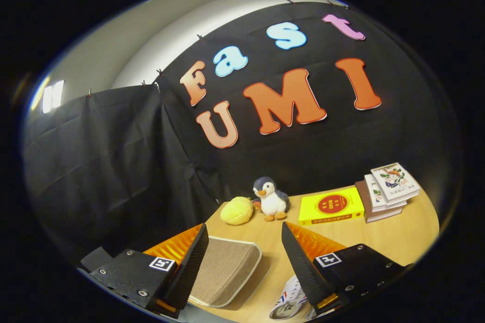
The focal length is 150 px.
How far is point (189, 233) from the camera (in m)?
0.12
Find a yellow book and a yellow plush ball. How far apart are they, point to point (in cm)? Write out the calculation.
Yellow book: pixel (334, 206), depth ≈ 48.7 cm
Yellow plush ball: pixel (238, 209), depth ≈ 67.1 cm
Difference across the image ≈ 38.1 cm
Depth difference = 67.1 - 48.7 = 18.4 cm
Total distance = √(difference across the image² + depth difference²) = √(38.1² + 18.4²) = 42.3 cm
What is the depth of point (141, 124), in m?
0.98
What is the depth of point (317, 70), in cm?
51.8
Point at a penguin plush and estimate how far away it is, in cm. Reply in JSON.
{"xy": [275, 201], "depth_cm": 62.0}
